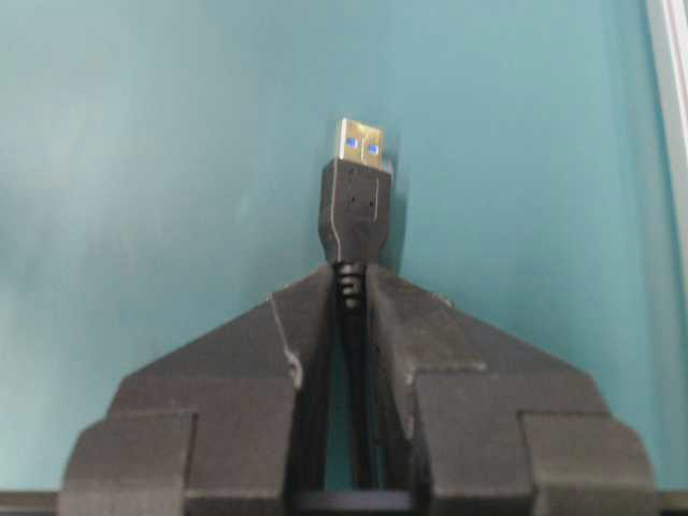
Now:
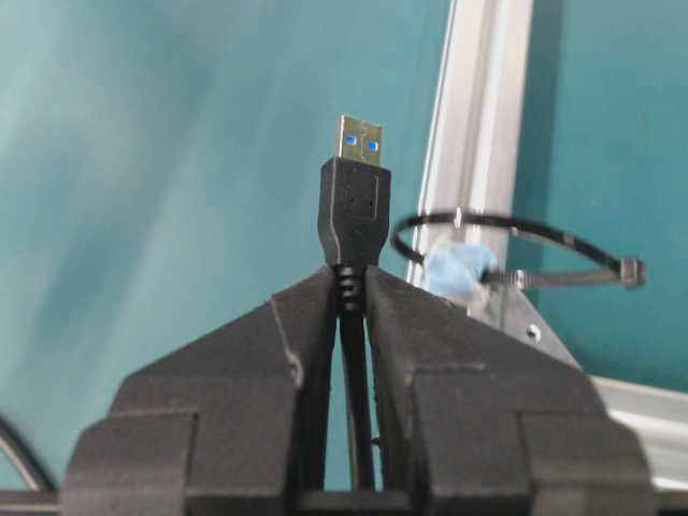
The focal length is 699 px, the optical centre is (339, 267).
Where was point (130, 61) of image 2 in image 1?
out of view
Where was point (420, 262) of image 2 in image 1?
out of view
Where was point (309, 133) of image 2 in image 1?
out of view
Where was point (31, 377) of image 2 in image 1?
out of view
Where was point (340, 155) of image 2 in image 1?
moved
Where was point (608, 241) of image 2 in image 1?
out of view
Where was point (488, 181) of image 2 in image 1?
out of view
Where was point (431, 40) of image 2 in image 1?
[665, 381]
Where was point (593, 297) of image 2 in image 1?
out of view
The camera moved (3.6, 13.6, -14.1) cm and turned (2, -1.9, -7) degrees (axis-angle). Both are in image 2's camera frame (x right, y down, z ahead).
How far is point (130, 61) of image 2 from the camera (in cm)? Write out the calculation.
Same point in image 1: out of view, so can't triangulate
Depth by eye ~ 28.1 cm
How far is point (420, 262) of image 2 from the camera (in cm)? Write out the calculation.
Same point in image 1: out of view, so can't triangulate
Depth by eye ~ 21.8 cm
